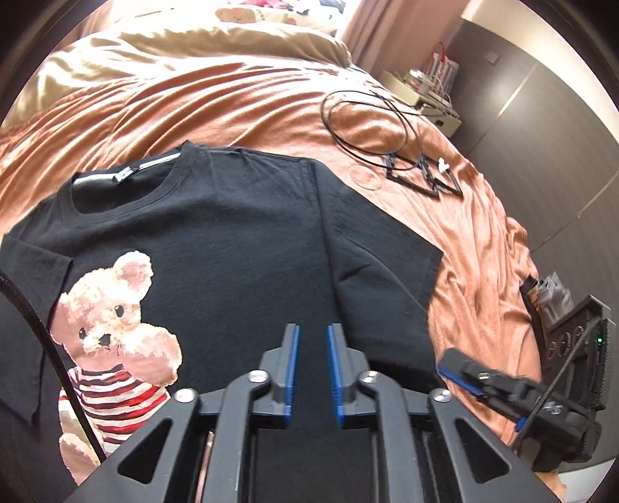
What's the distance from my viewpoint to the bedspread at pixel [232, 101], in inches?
12
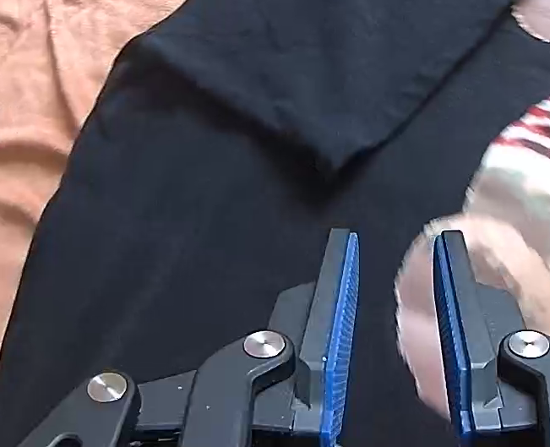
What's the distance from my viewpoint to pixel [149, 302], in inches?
10
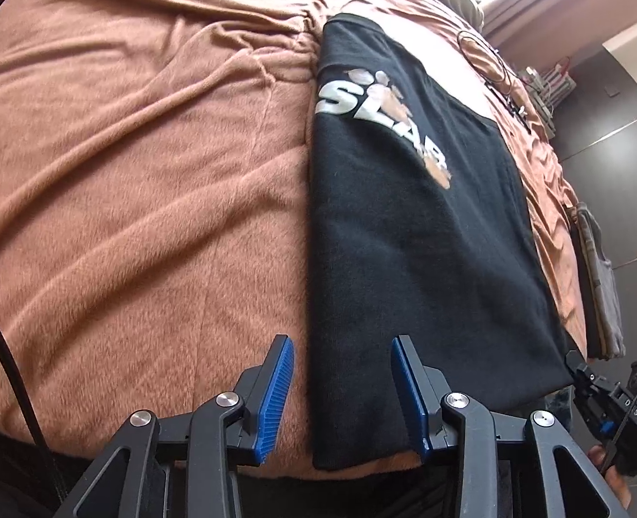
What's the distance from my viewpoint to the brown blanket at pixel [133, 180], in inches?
4
